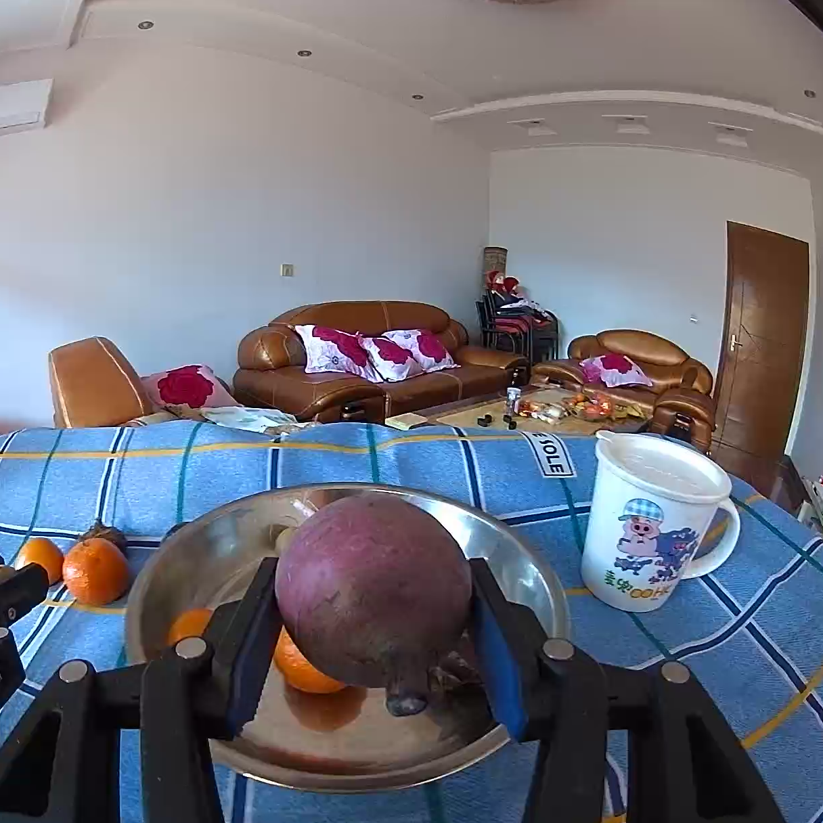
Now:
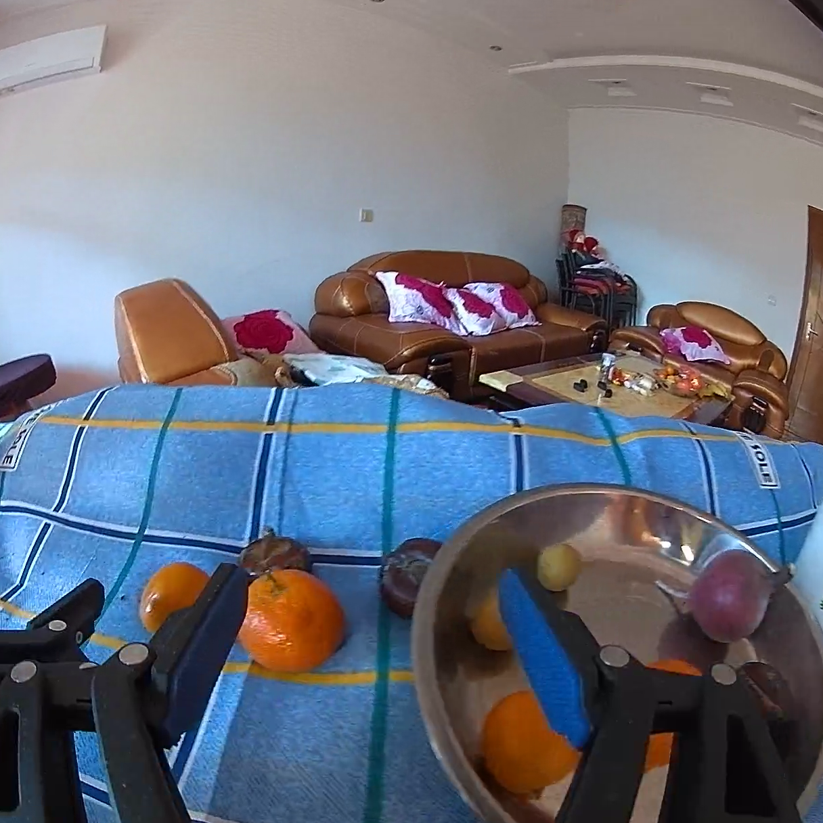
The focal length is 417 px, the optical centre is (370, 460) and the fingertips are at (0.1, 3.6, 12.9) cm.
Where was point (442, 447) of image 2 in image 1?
[218, 461]
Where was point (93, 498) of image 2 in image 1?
[2, 508]
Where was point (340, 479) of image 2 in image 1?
[151, 488]
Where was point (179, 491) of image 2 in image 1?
[55, 501]
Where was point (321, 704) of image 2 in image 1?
[106, 624]
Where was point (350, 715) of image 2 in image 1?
[119, 629]
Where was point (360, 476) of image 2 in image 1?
[163, 485]
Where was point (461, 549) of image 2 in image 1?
[191, 530]
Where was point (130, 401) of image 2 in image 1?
[31, 439]
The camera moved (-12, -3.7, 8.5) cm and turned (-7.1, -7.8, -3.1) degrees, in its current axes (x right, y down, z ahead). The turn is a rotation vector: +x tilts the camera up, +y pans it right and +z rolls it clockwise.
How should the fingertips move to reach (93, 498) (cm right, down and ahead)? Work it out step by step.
In image 1: (2, 508)
Lens distortion: too large to triangulate
Depth by eye: about 24.7 cm
Right of the camera: about -19.7 cm
Down from the camera: about 2.7 cm
From the fingertips = (right, down, depth) - fingertips = (-19.7, 2.7, 24.7) - (0.1, 3.6, 12.9) = (-19.8, -0.9, 11.8) cm
Is that point where the fingertips would close? no
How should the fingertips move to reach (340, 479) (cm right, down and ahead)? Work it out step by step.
In image 1: (151, 488)
Lens distortion: too large to triangulate
Depth by eye: about 24.9 cm
Right of the camera = (x - centre x) * depth / focal length = (340 - 370) * 24.9 / 417 = -1.8 cm
Down from the camera = (y - centre y) * depth / focal length = (479 - 460) * 24.9 / 417 = 1.1 cm
From the fingertips = (right, down, depth) - fingertips = (-1.8, 1.1, 24.9) - (0.1, 3.6, 12.9) = (-1.9, -2.5, 12.0) cm
Is that point where the fingertips would close? no
